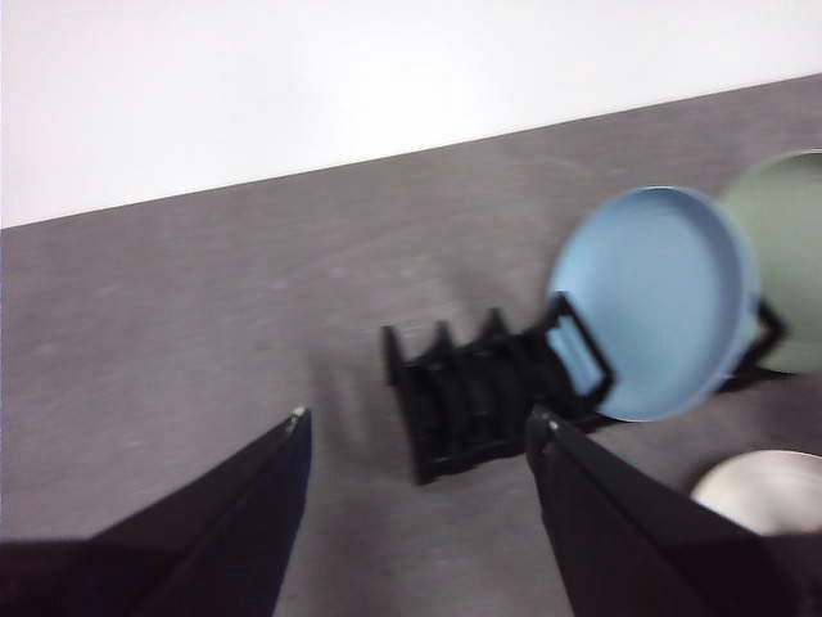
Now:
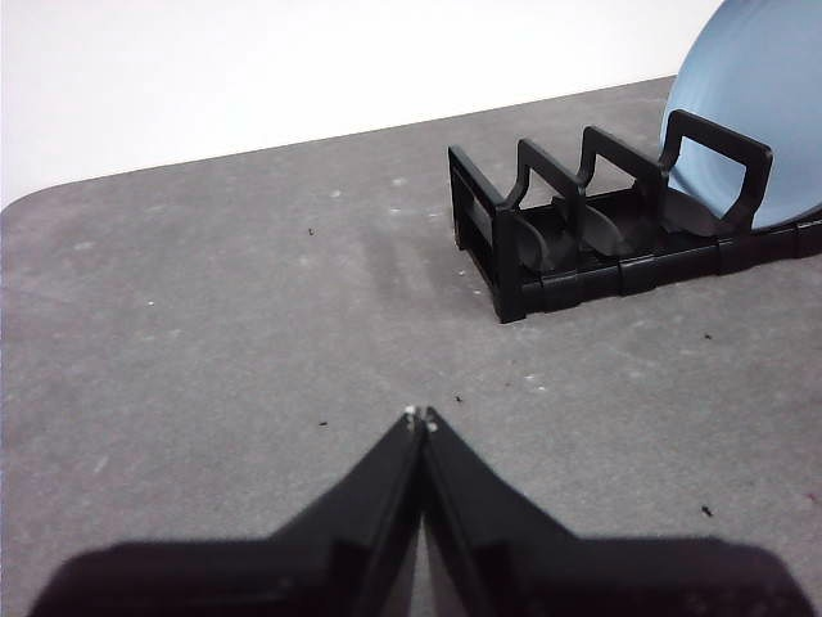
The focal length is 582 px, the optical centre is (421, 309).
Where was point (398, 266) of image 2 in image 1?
[339, 404]
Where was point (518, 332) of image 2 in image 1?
[429, 497]
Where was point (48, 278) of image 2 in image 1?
[30, 395]
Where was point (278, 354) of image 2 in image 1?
hidden
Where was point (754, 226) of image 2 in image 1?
[599, 412]
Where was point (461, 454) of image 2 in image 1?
on the gripper
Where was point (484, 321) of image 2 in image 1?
[406, 483]
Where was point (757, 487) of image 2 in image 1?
out of view
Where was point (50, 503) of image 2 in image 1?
out of view
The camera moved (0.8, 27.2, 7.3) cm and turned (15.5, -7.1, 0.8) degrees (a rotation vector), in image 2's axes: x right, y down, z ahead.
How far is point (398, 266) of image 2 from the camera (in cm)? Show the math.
Match in image 1: (339, 404)
Lens distortion: small
Without the rotation = (339, 404) rotated by (-15.5, 7.1, -0.8) degrees = (411, 577)
Shift in y = 577 - 266 = 311 px
Pixels from centre = 577 - 309 = 268 px
Depth = (focal length * move down - pixels from centre * move ahead) / shift = (582 * 27.2 - 268 * 7.3) / 311 = (15830.4 - 1956.4) / 311 = 13874 / 311 = 44.6 cm
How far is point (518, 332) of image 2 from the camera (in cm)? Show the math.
Match in image 1: (429, 497)
Lens distortion: small
Without the rotation = (429, 497) rotated by (-15.5, 7.1, -0.8) degrees = (513, 696)
Shift in y = 696 - 332 = 364 px
Pixels from centre = 696 - 309 = 387 px
Depth = (focal length * move down - pixels from centre * move ahead) / shift = (582 * 27.2 - 387 * 7.3) / 364 = (15830.4 - 2825.1) / 364 = 13005.3 / 364 = 35.7 cm
